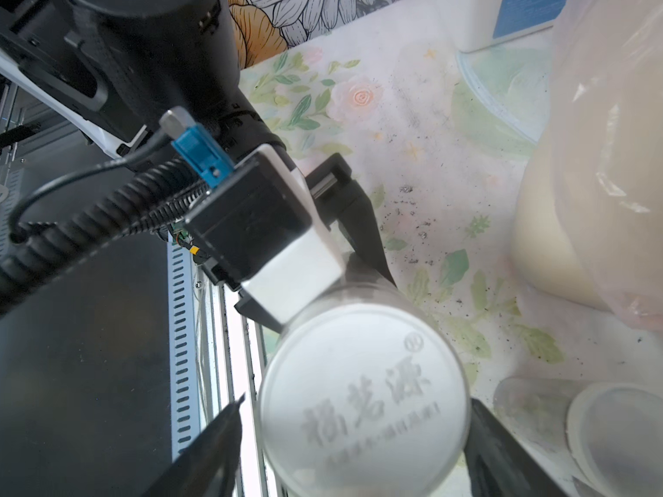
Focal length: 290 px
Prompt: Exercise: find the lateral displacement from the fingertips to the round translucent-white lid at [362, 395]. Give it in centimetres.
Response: 0.3 right

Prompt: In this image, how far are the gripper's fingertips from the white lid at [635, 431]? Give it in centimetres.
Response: 15.3

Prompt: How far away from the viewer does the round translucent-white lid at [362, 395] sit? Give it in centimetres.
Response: 8.1

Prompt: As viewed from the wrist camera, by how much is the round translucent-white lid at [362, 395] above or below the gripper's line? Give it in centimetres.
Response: 1.8 up

